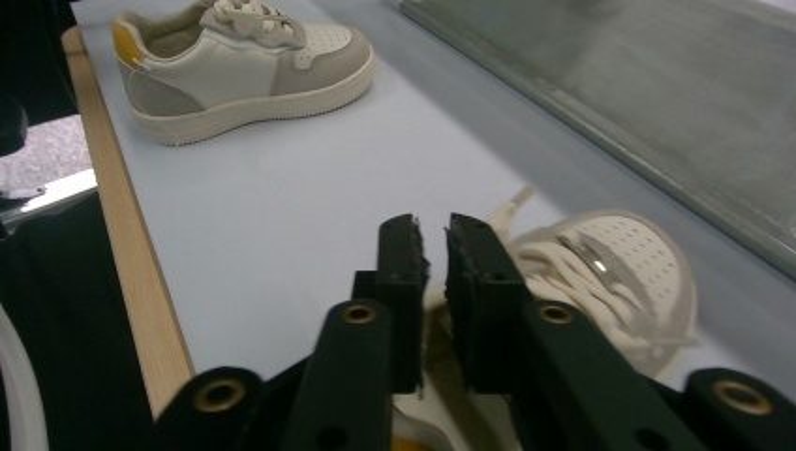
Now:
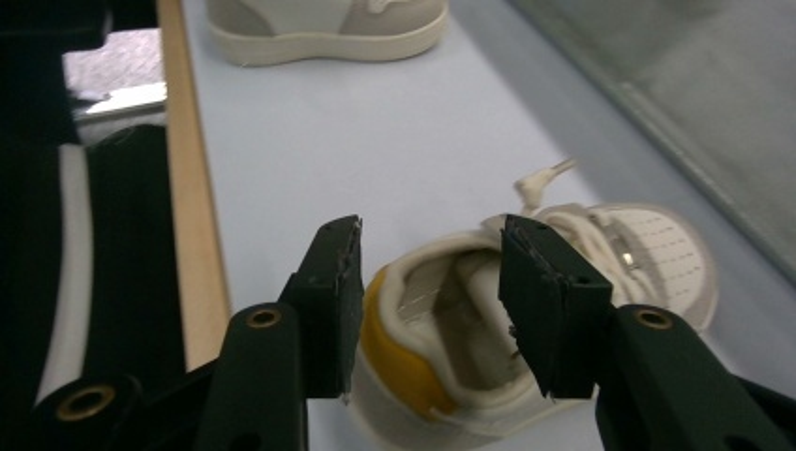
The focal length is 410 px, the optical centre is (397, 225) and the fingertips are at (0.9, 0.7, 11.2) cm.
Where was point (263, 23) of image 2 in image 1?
[190, 100]
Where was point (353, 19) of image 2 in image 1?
[282, 79]
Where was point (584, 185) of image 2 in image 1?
[547, 204]
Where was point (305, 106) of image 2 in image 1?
[248, 173]
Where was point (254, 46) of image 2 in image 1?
[184, 123]
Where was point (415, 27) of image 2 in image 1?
[347, 74]
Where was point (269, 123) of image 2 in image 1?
[214, 198]
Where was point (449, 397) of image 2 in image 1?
out of view
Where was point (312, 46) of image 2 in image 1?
[245, 112]
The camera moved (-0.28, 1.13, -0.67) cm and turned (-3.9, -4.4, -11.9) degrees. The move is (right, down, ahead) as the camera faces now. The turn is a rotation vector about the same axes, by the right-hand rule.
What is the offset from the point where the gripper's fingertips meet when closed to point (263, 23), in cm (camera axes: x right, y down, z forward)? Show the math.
Same point in image 1: (190, 100)
Lens distortion: small
Without the rotation = (190, 100) rotated by (3.9, 4.4, 11.9) degrees = (255, 37)
Shift in y = 37 - 23 = 14 px
Pixels from centre = 37 - 225 = -188 px
Depth = (focal length * move down - pixels from centre * move ahead) / shift = (410 * 1.13 - (-188) * (-0.67)) / 14 = (463.3 - 125.96) / 14 = 337.34 / 14 = 24.1 cm
Right of the camera = (x - centre x) * depth / focal length = (263 - 397) * 24.1 / 410 = -7.9 cm
Down from the camera = (y - centre y) * depth / focal length = (23 - 225) * 24.1 / 410 = -11.9 cm
From the fingertips = (right, down, depth) - fingertips = (-7.9, -11.9, 24.1) - (0.9, 0.7, 11.2) = (-8.8, -12.6, 12.9) cm
Would closing now pinch that exact spot? no
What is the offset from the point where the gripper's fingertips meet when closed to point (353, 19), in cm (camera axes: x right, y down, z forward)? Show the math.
Same point in image 1: (282, 79)
Lens distortion: small
Without the rotation = (282, 79) rotated by (3.9, 4.4, 11.9) degrees = (348, 32)
Shift in y = 32 - 19 = 13 px
Pixels from centre = 32 - 225 = -193 px
Depth = (focal length * move down - pixels from centre * move ahead) / shift = (410 * 1.13 - (-193) * (-0.67)) / 13 = (463.3 - 129.31) / 13 = 333.99 / 13 = 25.7 cm
Right of the camera = (x - centre x) * depth / focal length = (353 - 397) * 25.7 / 410 = -2.8 cm
Down from the camera = (y - centre y) * depth / focal length = (19 - 225) * 25.7 / 410 = -12.9 cm
From the fingertips = (right, down, depth) - fingertips = (-2.8, -12.9, 25.7) - (0.9, 0.7, 11.2) = (-3.7, -13.6, 14.5) cm
Would closing now pinch that exact spot? no
